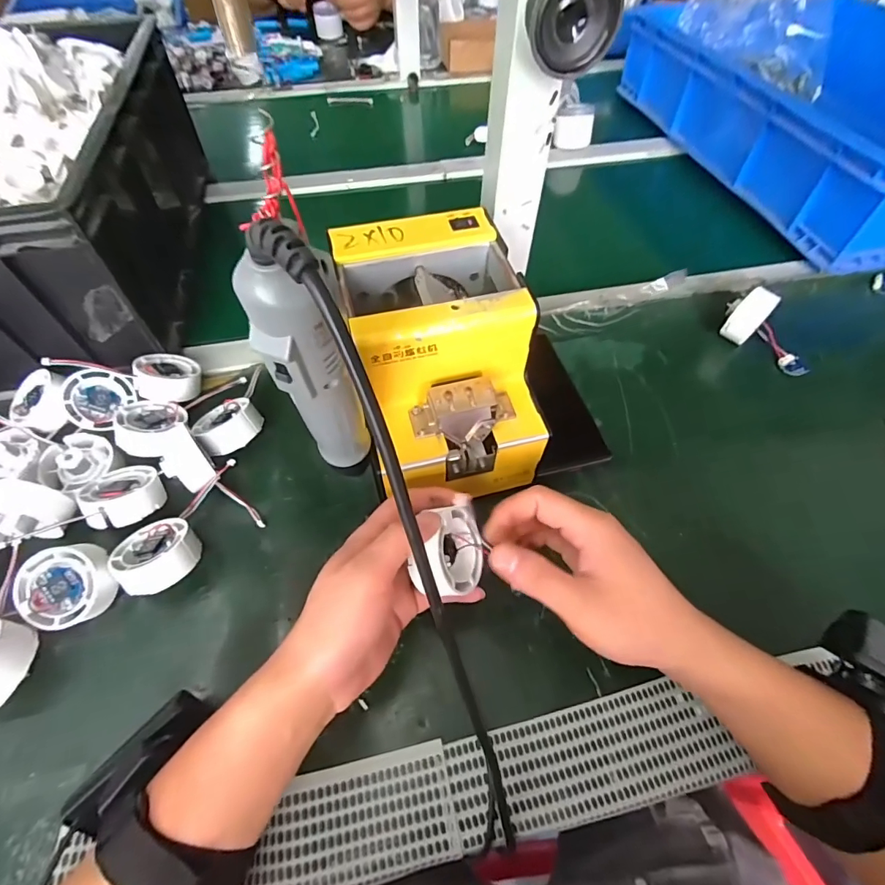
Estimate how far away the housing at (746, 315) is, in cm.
46.0
